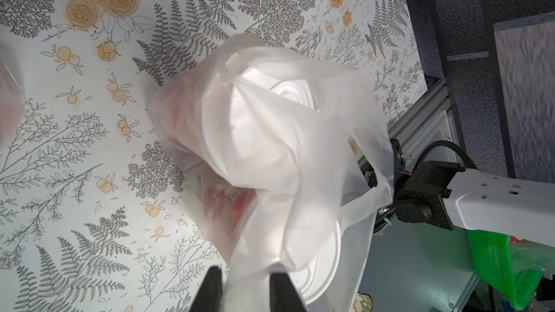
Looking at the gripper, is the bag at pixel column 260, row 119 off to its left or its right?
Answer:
Right
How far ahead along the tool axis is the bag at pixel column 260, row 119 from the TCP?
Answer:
8 centimeters
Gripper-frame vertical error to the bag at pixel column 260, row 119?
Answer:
2 centimeters up
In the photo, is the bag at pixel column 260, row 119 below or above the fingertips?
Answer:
Above
